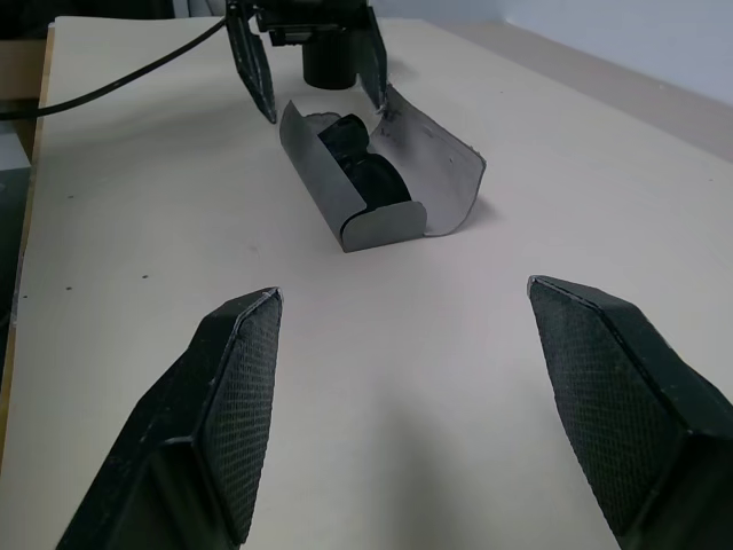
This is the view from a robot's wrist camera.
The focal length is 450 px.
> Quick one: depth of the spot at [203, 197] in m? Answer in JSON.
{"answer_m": 0.302}
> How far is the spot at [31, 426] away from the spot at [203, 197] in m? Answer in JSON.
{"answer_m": 0.170}
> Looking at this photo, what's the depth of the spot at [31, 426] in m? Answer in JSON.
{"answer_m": 0.179}
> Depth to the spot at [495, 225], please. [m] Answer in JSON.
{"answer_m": 0.305}
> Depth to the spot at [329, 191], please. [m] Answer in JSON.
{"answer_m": 0.283}
